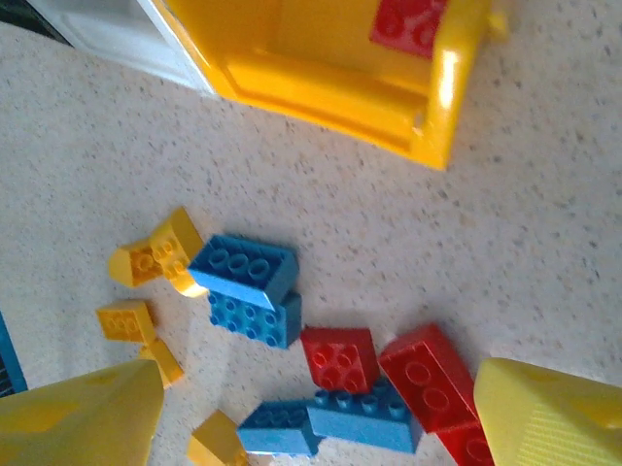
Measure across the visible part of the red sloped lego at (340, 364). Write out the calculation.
Real size ~ 3.6 cm
Opposite edges: (340, 328), (340, 389)
Size in pixels = 389 - 328 = 61 px
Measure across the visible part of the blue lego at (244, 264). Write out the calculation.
Real size ~ 3.7 cm
Opposite edges: (235, 298), (251, 241)
Size in pixels = sqrt((251 - 235)**2 + (298 - 241)**2) = 59 px
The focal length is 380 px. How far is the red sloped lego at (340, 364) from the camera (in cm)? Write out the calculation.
Depth = focal length * real size / size in pixels = 380 * 3.6 / 61 = 22.4 cm
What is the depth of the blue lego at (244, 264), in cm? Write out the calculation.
Depth = focal length * real size / size in pixels = 380 * 3.7 / 59 = 23.8 cm
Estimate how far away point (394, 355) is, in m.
0.194
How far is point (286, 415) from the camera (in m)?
0.268
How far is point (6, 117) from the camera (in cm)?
37.5
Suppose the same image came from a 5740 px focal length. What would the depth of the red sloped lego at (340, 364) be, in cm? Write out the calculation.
Depth = focal length * real size / size in pixels = 5740 * 3.6 / 61 = 338.8 cm
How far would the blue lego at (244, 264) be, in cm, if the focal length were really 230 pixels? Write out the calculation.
Depth = focal length * real size / size in pixels = 230 * 3.7 / 59 = 14.4 cm
